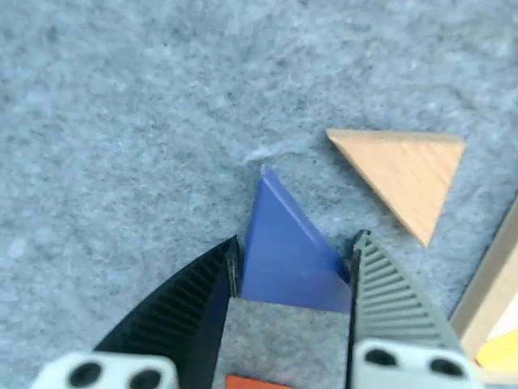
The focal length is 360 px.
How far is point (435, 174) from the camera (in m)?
0.10
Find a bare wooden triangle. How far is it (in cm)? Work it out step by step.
Position in the image: (401, 173)
Opposite edges: (373, 191), (439, 134)
Span in pixels = √((439 - 373)² + (191 - 134)²) = 87 px
True span ≈ 2.2 cm
Depth = focal length · true span / span in pixels = 360 · 2.2 / 87 = 9.1 cm
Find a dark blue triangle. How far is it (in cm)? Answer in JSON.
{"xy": [287, 262], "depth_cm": 11.4}
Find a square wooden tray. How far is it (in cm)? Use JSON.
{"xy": [486, 284], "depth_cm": 11.9}
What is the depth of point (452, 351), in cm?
7.6
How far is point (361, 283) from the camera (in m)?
0.10
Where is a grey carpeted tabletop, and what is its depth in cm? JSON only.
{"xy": [122, 121], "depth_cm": 9.9}
